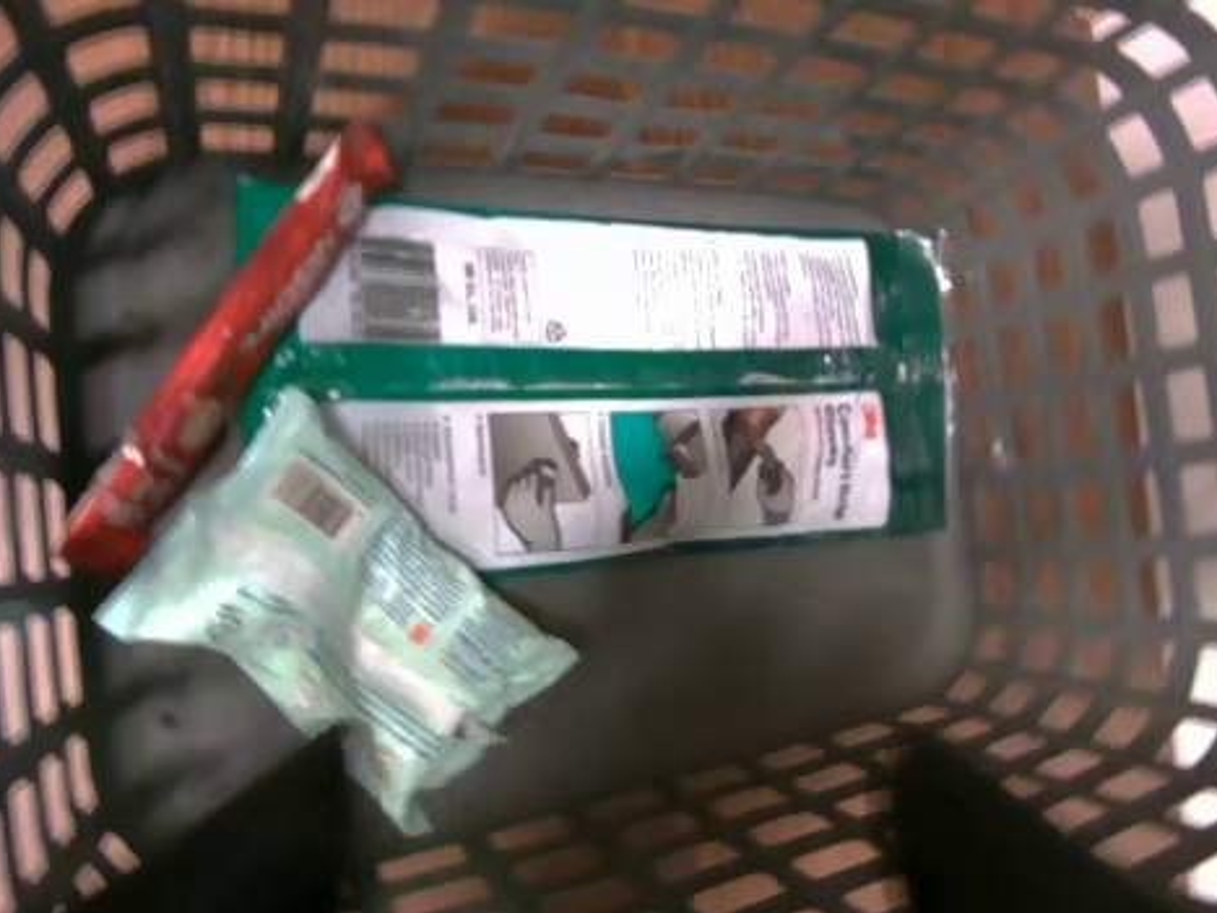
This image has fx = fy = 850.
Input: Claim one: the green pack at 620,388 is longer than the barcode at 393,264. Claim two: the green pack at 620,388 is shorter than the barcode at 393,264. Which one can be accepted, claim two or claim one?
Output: claim one
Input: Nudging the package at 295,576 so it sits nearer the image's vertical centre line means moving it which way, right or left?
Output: right
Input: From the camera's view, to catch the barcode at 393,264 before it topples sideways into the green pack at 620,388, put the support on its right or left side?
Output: right
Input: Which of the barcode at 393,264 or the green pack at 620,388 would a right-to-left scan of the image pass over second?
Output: the barcode
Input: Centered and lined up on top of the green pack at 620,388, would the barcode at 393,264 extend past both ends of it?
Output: no
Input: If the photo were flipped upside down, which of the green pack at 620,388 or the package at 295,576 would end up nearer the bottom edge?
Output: the green pack
